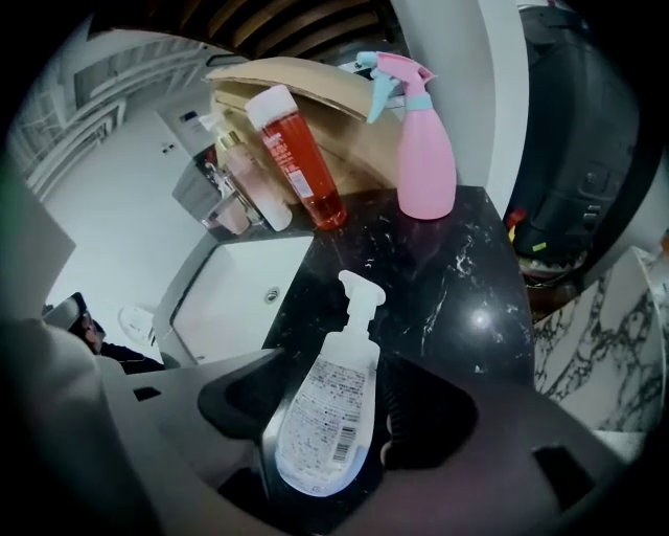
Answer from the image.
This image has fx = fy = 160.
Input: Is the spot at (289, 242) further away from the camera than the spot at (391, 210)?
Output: Yes
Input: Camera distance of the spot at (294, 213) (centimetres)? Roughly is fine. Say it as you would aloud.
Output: Thirty-five centimetres
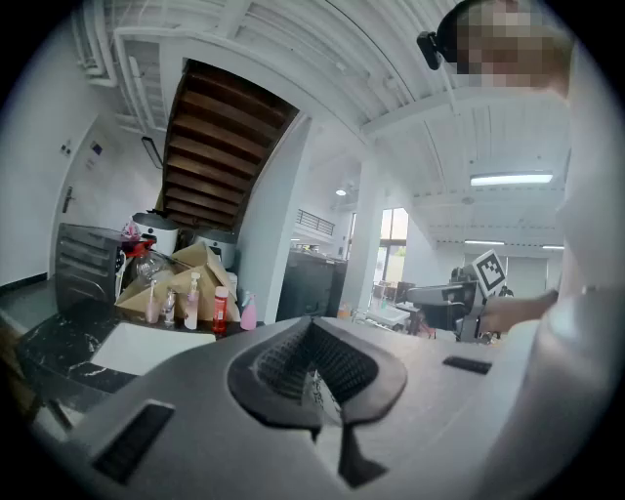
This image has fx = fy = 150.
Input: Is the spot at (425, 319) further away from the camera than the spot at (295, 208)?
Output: No
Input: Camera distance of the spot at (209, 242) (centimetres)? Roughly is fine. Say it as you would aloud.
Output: One hundred forty-three centimetres
